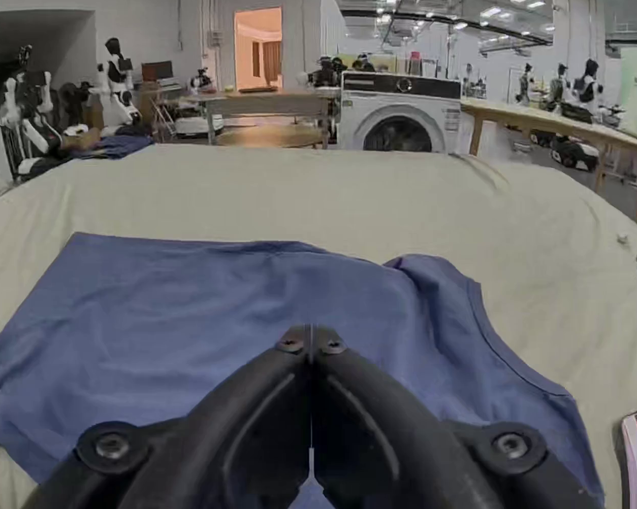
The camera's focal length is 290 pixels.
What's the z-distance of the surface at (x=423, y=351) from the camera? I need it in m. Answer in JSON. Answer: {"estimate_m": 0.275}
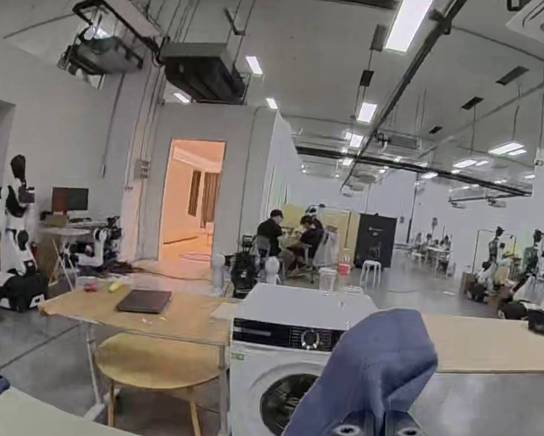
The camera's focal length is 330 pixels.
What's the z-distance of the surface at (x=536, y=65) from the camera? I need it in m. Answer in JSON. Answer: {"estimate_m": 4.951}
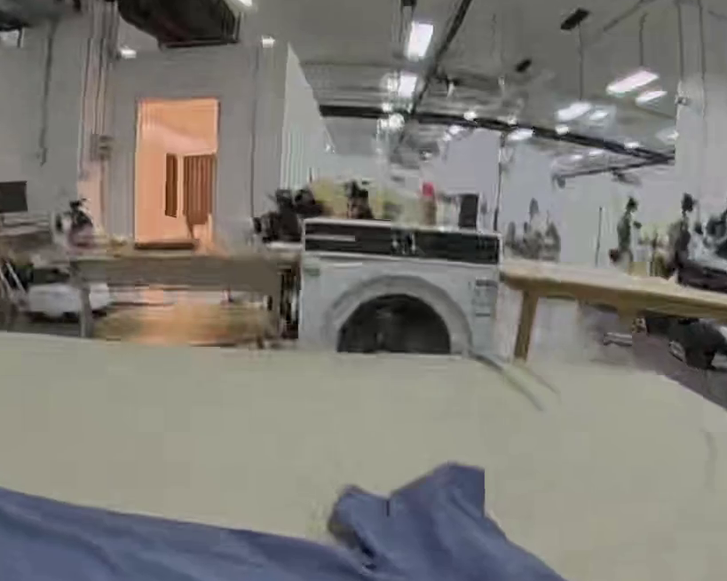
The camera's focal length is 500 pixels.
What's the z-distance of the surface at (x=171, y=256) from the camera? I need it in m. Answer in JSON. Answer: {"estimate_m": 1.554}
